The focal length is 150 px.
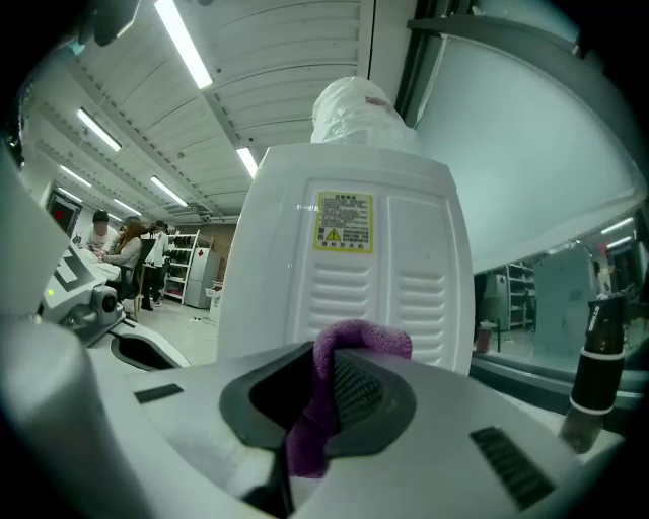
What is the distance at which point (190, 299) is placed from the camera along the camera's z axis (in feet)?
9.74

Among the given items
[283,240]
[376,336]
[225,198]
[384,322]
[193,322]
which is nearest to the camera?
[376,336]

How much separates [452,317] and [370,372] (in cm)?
12.5

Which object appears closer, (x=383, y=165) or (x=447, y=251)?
(x=447, y=251)

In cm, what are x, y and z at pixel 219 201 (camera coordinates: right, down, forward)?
(-282.0, -171.8, 348.3)

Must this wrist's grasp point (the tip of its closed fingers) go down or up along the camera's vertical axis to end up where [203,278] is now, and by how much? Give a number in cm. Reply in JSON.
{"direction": "down", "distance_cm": 26.1}

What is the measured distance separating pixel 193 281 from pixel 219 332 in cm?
428.4

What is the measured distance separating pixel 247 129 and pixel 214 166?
123.3 centimetres

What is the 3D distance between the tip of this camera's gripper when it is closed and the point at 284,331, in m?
0.04

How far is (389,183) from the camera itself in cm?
16.0

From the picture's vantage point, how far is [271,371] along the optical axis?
6.2 cm

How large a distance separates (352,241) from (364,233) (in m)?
0.01

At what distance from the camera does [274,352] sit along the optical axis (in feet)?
0.28

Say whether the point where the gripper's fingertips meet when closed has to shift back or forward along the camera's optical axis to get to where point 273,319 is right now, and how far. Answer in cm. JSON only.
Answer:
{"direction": "forward", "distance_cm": 2.4}

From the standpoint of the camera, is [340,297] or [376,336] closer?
[376,336]

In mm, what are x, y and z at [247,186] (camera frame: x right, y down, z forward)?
(-1694, -1751, 2972)

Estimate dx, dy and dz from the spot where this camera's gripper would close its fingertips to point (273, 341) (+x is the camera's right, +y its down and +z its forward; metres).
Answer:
(-0.039, 0.015, 0.020)

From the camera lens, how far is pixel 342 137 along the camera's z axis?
24.7 cm

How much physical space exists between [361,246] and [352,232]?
0.66 inches

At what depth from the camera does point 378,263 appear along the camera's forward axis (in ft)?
0.46

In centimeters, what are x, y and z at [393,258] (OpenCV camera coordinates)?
(6.6, -0.6, 13.9)

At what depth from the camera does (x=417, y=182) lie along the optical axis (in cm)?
16.0

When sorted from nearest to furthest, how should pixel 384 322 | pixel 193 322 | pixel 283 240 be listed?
pixel 384 322
pixel 283 240
pixel 193 322

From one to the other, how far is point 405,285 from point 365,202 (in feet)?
0.31

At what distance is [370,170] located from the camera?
0.541 ft

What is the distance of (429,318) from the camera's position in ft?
0.41

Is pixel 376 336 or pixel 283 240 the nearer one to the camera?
pixel 376 336
